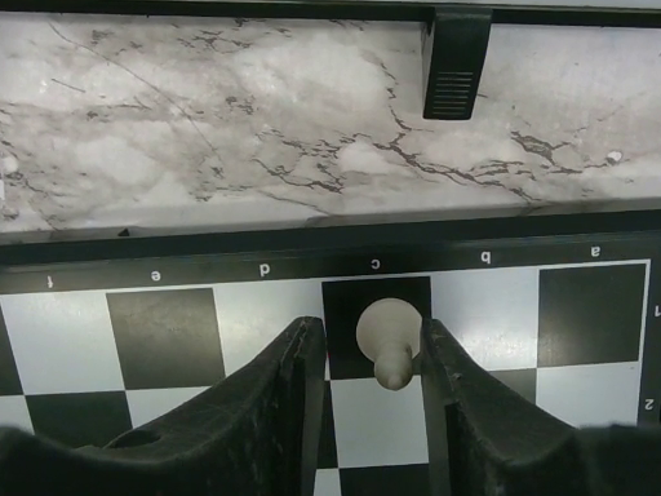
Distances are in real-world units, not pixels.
Going straight from the point at (404, 200) to the point at (122, 297) covers 9 centimetres.
The straight-line distance between the point at (541, 153) and the point at (193, 177) is 11 centimetres.
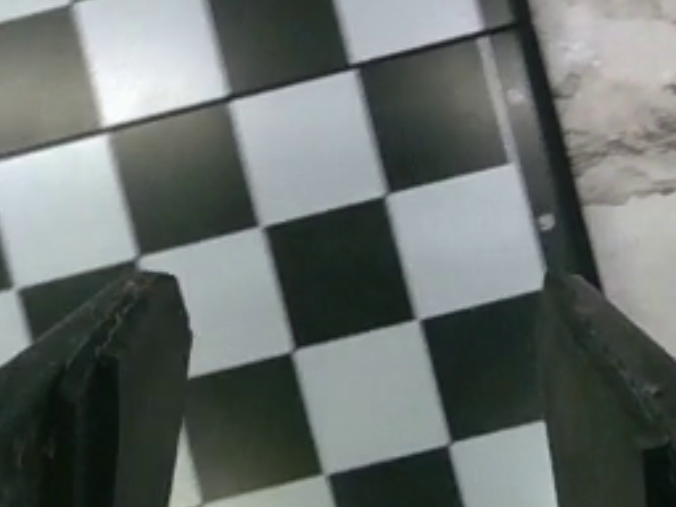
Going straight from the point at (165, 112) to the point at (357, 291) covers 6 centimetres.
The straight-line distance between the point at (463, 389) and the point at (223, 328) is 6 centimetres.
